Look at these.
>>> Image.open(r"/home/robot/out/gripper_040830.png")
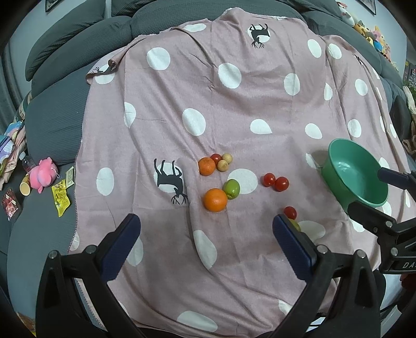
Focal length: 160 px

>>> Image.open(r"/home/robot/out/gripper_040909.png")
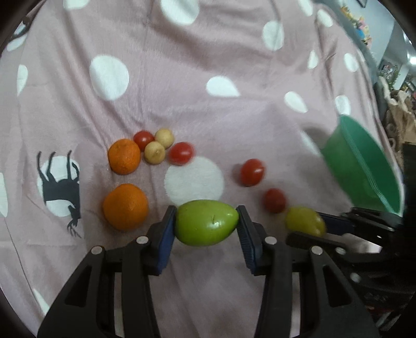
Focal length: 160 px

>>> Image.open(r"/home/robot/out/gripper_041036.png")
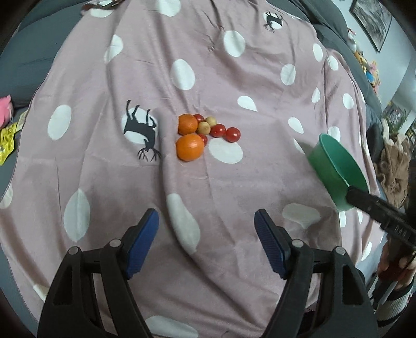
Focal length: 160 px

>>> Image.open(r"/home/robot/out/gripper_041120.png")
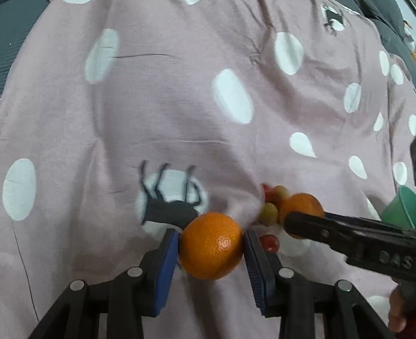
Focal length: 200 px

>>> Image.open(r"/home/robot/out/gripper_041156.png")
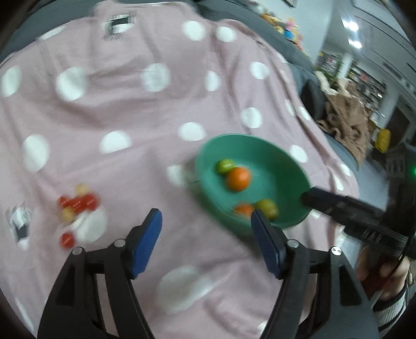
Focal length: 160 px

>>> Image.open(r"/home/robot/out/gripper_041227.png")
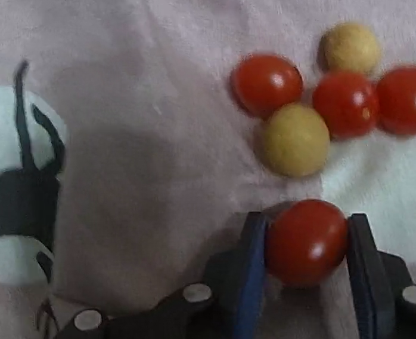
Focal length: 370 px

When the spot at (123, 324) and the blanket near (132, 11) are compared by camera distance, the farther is the blanket near (132, 11).
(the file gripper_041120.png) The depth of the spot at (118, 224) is 17 cm.
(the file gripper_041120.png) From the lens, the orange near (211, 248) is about 11 cm away.
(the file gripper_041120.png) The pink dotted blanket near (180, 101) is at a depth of 22 cm.
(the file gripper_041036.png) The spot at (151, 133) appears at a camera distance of 25 cm.
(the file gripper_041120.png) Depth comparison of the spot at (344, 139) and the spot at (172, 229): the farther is the spot at (344, 139).
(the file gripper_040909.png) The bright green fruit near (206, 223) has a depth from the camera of 10 cm.
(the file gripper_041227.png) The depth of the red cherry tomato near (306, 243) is 11 cm.
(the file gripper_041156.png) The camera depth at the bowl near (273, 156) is 32 cm.
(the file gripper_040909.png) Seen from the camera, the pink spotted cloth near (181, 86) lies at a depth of 23 cm.
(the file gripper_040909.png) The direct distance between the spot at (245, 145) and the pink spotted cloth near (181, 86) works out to 14 cm.
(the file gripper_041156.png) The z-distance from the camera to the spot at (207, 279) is 16 cm.
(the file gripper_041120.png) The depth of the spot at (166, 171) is 20 cm.
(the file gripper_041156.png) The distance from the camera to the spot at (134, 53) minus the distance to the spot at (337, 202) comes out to 13 cm.
